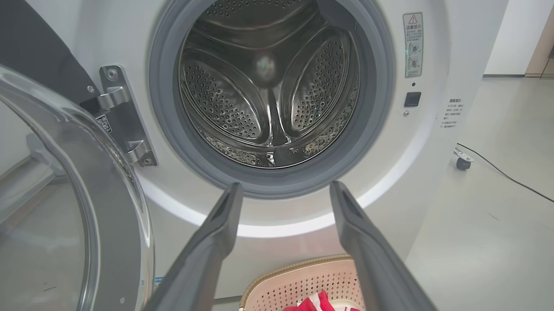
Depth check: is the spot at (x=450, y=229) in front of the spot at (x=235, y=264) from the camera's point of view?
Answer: Nope.
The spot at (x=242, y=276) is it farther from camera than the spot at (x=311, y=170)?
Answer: Yep.
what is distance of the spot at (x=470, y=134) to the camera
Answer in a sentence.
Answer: It's 46.6 inches away.
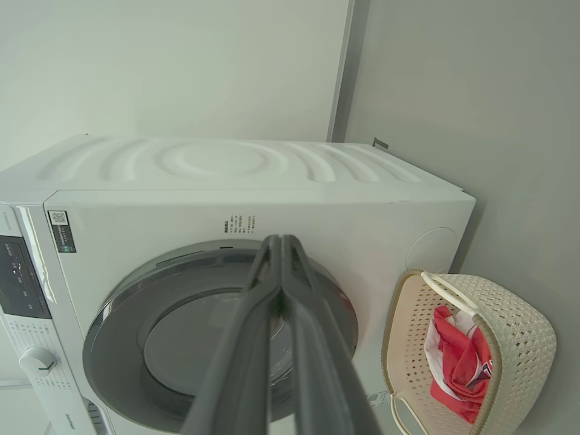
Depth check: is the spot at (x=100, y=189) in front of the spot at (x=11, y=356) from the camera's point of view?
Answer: Yep.
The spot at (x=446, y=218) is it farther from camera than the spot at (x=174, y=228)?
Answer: Yep.
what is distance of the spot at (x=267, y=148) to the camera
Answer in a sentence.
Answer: It's 24.8 inches away.
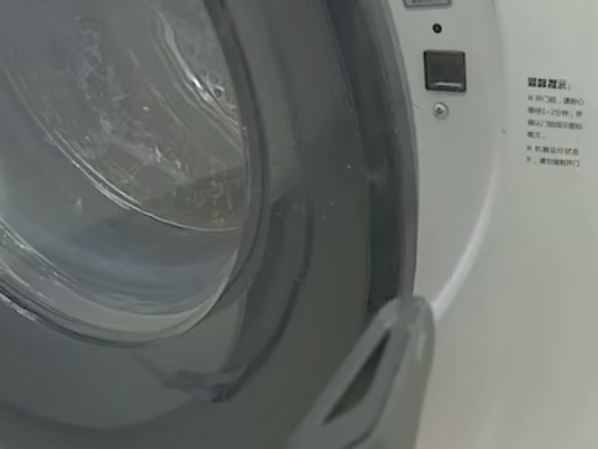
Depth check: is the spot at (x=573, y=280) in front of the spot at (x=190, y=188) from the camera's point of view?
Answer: Yep.
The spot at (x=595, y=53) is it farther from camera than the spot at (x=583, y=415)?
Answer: Nope.
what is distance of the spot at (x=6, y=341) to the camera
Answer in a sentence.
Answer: It's 19.9 inches away.
